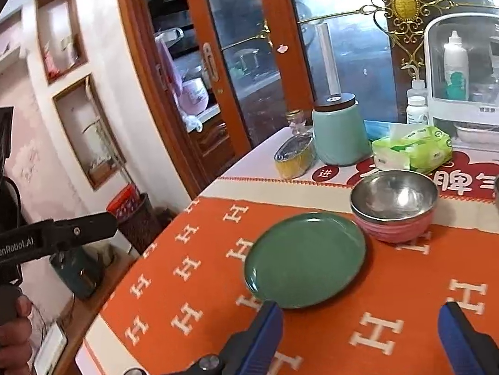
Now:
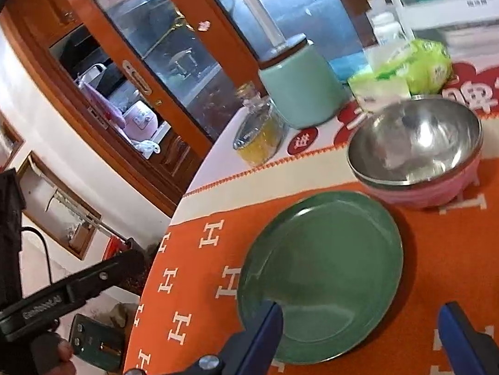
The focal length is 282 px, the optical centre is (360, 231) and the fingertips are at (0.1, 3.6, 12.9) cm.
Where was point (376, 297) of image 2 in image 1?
[335, 283]
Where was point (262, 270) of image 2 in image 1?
[267, 247]
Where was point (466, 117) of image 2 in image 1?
[432, 192]
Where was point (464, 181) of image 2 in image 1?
[418, 233]
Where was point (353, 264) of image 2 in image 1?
[328, 261]
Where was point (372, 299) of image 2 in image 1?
[331, 283]
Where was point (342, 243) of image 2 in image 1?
[326, 247]
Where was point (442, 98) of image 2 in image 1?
[426, 175]
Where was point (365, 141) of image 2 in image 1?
[363, 188]
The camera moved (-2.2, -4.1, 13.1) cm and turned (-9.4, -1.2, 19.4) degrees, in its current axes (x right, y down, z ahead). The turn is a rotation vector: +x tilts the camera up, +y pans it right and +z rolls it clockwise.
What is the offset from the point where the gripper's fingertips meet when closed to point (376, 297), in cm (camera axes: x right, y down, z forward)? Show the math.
Match in image 1: (335, 283)
Lens distortion: small
Without the rotation = (335, 283) rotated by (9.4, 1.2, -19.4) degrees = (352, 241)
Shift in y = 241 − 297 = -56 px
Pixels from centre = 241 − 231 = 10 px
Depth = (focal length × move down − pixels from centre × move ahead) / shift = (282 × (-4.1) − 10 × 13.1) / (-56) = (-1156.2 − 131) / (-56) = -1287.2 / (-56) = 23.0 cm
Right of the camera ≈ 1.4 cm
Down from the camera ≈ 5.5 cm
Offset = (right, down, depth) − fingertips = (1.4, 5.5, 23.0) − (0.1, 3.6, 12.9) = (1.3, 1.9, 10.1) cm
Is that point where the fingertips would close? no
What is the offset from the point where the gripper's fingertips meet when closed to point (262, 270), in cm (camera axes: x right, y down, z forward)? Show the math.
Match in image 1: (267, 247)
Lens distortion: small
Without the rotation = (267, 247) rotated by (9.4, 1.2, -19.4) degrees = (277, 230)
Shift in y = 230 − 270 = -40 px
Pixels from centre = 230 − 231 = -1 px
Depth = (focal length × move down − pixels from centre × move ahead) / shift = (282 × (-4.1) − (-1) × 13.1) / (-40) = (-1156.2 − (-13.1)) / (-40) = -1143.1 / (-40) = 28.6 cm
Right of the camera ≈ -10.5 cm
Down from the camera ≈ 4.2 cm
Offset = (right, down, depth) − fingertips = (-10.5, 4.2, 28.6) − (0.1, 3.6, 12.9) = (-10.6, 0.6, 15.7) cm
Is that point where the fingertips would close? no
